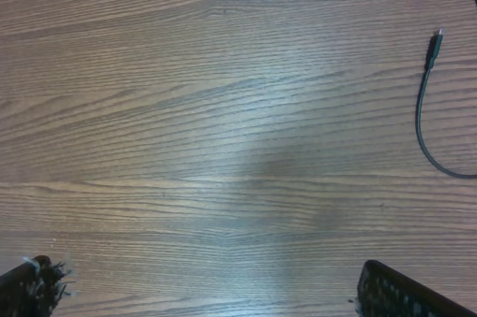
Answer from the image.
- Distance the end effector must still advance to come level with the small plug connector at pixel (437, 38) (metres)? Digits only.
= 0.284
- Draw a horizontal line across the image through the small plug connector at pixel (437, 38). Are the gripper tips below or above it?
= below
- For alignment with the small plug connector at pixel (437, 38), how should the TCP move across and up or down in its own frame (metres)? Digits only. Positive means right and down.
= 0.242, -0.059
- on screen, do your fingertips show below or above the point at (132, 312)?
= above
